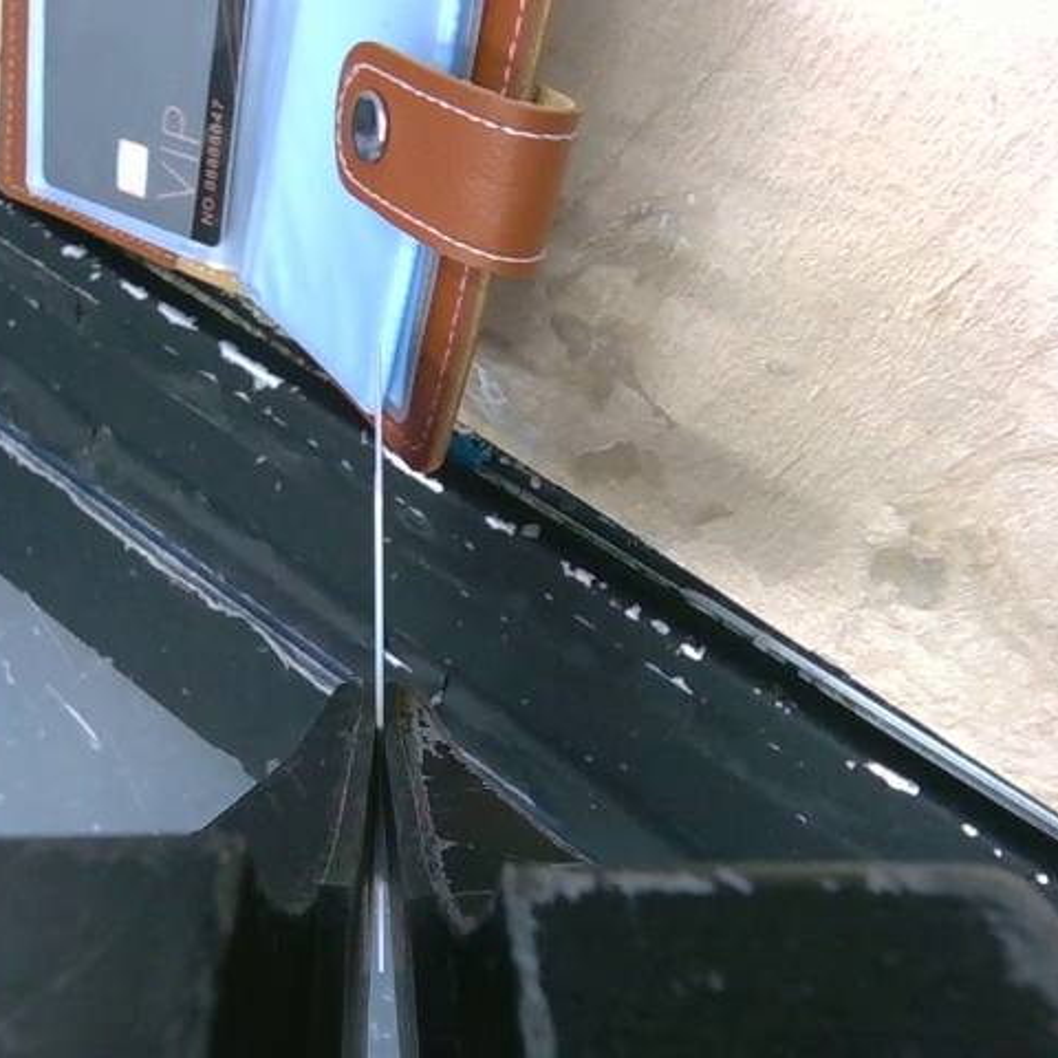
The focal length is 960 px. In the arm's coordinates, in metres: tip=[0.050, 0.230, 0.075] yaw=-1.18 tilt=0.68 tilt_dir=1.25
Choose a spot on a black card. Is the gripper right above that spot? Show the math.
Black card: at (139, 120)
Spot straight below the gripper: (550, 565)
Gap right in the picture: about -0.092 m
Gap up in the picture: about 0.087 m
Picture right, in the arm's axes = (cos(yaw), sin(yaw)) = (cos(-1.18), sin(-1.18)) = (0.381, -0.925)
Picture up, in the arm's axes = (-sin(yaw), cos(yaw)) = (0.925, 0.381)
Move = gap right * picture right + gap up * picture up = -0.092 * (0.381, -0.925) + 0.087 * (0.925, 0.381) = (0.045, 0.118) m
Goal = tip + move = (0.050, 0.230) + (0.045, 0.118) = (0.095, 0.348) m
Length of the move = sqrt(0.045^2 + 0.118^2) = 0.126 m
Lined up (within 0.02 m)? 0.126 >= 0.02, so no
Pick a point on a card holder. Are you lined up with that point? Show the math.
Card holder: at (400, 155)
Spot straight below the gripper: (550, 565)
Gap right in the picture: about -0.004 m
Gap up in the picture: about 0.080 m
Picture right, in the arm's axes = (cos(yaw), sin(yaw)) = (cos(-1.18), sin(-1.18)) = (0.381, -0.925)
Picture up, in the arm's axes = (-sin(yaw), cos(yaw)) = (0.925, 0.381)
Move = gap right * picture right + gap up * picture up = -0.004 * (0.381, -0.925) + 0.080 * (0.925, 0.381) = (0.072, 0.034) m
Goal = tip + move = (0.050, 0.230) + (0.072, 0.034) = (0.122, 0.264) m
Length of the move = sqrt(0.072^2 + 0.034^2) = 0.080 m
Lined up (within 0.02 m)? 0.080 >= 0.02, so no
